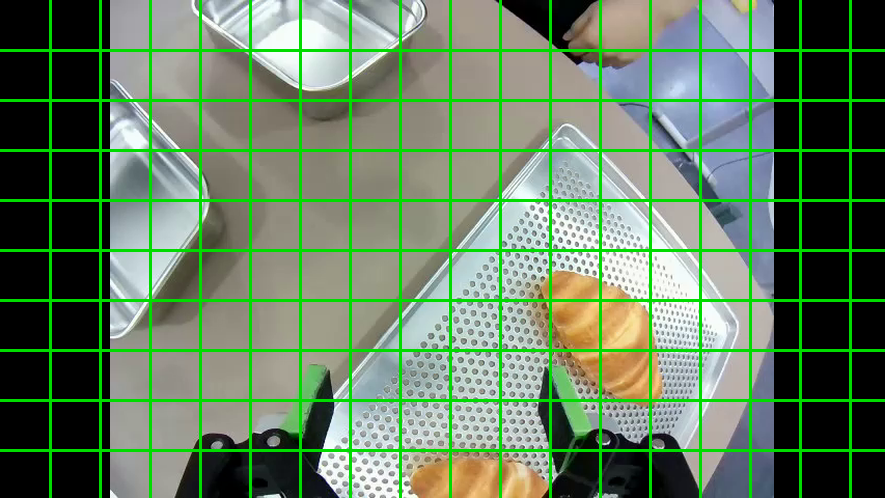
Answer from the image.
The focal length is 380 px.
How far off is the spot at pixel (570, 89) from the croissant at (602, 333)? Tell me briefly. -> They're about 233 mm apart.
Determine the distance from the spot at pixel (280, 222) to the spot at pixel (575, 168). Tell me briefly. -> 247 mm
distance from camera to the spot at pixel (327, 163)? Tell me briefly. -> Depth: 267 mm.
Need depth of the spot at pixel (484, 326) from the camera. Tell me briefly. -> Roughly 273 mm from the viewpoint.
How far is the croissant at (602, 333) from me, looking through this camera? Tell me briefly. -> Depth: 246 mm.
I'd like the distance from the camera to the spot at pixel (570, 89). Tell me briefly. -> About 328 mm from the camera.
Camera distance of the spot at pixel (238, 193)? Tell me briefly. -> I'd estimate 249 mm.
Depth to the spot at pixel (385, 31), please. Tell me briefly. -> Close to 287 mm.
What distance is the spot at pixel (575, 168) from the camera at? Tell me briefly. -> 313 mm or so.
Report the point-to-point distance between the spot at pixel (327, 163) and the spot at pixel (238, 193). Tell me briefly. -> It's about 72 mm.
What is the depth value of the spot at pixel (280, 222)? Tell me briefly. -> Around 253 mm.
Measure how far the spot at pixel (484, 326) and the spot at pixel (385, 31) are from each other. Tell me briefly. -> The distance is about 262 mm.
